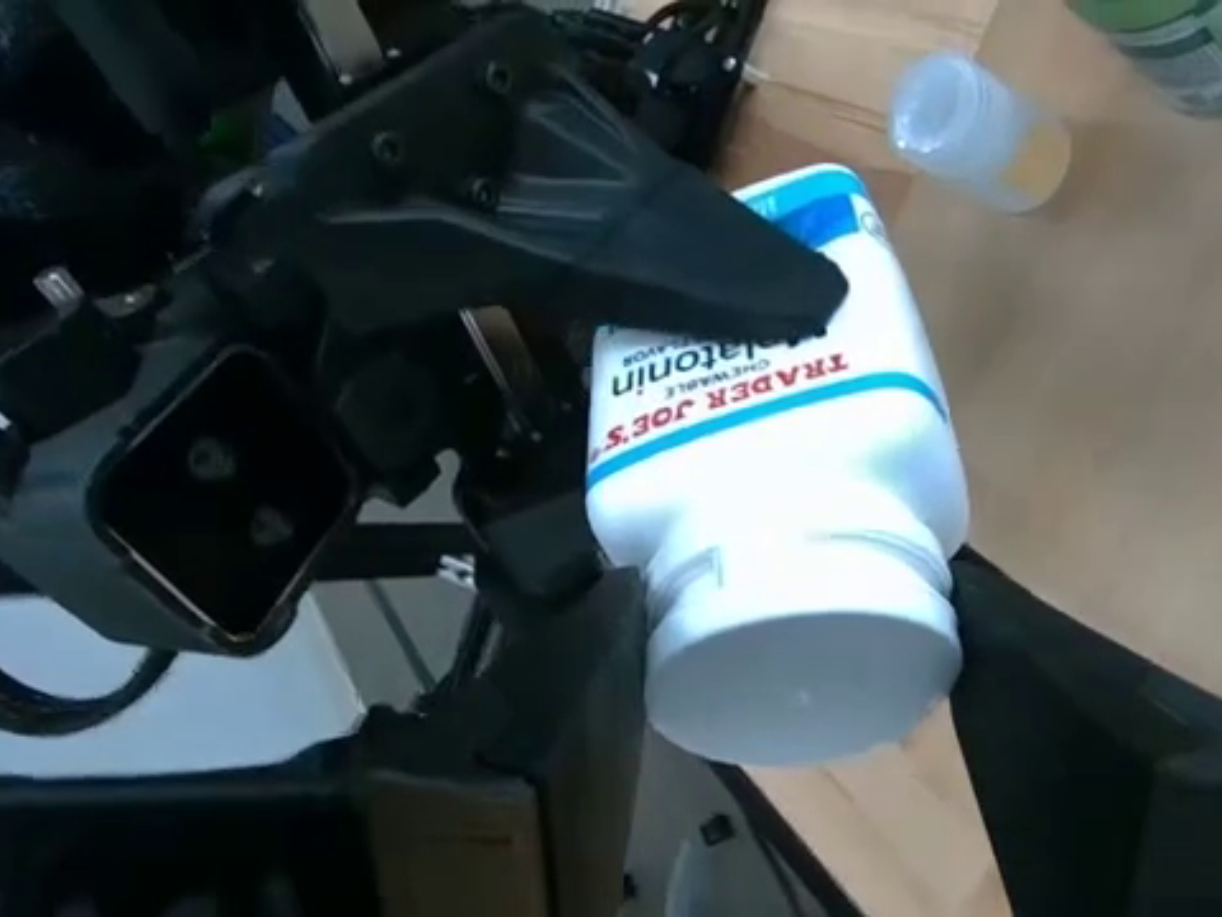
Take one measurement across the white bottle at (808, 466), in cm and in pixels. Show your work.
Real size ≈ 4.7 cm
Endpoints: (594, 532), (947, 425)
Size in pixels = √((947 - 594)² + (532 - 425)²) = 369 px
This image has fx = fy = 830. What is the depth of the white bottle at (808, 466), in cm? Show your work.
Distance from the camera = focal length · real size / size in pixels = 830 · 4.7 / 369 = 10.6 cm
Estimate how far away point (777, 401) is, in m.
0.104
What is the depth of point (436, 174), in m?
0.133
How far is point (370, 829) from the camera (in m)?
0.037
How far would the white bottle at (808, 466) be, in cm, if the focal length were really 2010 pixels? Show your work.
Distance from the camera = focal length · real size / size in pixels = 2010 · 4.7 / 369 = 25.6 cm
